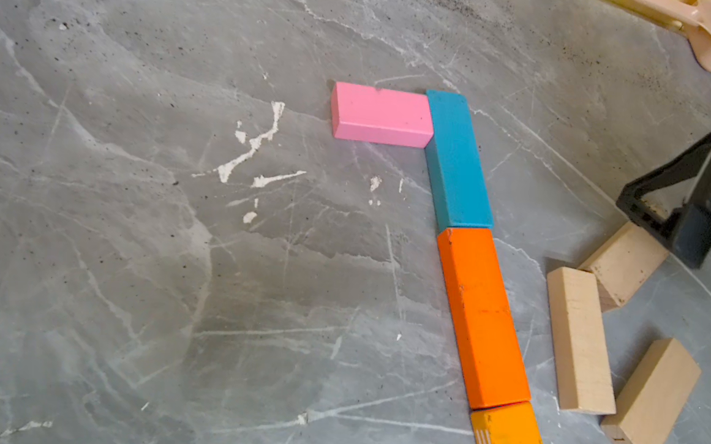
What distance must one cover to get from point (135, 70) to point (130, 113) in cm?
2.7

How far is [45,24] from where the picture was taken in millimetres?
222

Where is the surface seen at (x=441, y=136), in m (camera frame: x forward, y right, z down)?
(0.255, 0.054, -0.049)

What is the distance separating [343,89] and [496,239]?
12.6 centimetres

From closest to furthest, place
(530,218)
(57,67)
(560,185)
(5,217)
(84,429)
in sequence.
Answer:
(84,429)
(5,217)
(57,67)
(530,218)
(560,185)

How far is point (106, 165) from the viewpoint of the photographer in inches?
7.91

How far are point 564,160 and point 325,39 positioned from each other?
18.7cm

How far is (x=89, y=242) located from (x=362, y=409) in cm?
14.2

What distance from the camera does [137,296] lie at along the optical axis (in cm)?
18.1

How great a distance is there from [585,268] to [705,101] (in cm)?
27.7

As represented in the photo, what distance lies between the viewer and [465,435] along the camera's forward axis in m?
0.197

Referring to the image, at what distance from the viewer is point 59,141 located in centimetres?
19.9

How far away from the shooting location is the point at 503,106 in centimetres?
30.3

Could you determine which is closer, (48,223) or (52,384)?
(52,384)

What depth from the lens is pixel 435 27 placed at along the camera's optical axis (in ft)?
1.039

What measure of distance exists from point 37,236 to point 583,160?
0.337 m

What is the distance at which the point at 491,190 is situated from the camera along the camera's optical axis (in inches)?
10.53

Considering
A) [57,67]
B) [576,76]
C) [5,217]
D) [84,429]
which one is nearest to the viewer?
[84,429]

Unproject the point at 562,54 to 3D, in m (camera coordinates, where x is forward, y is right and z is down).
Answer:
(0.353, 0.176, -0.132)

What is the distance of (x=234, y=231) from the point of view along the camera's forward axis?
20.6 centimetres

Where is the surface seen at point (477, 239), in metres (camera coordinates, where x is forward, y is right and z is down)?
(0.230, 0.069, 0.010)

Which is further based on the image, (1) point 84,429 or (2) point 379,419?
(2) point 379,419
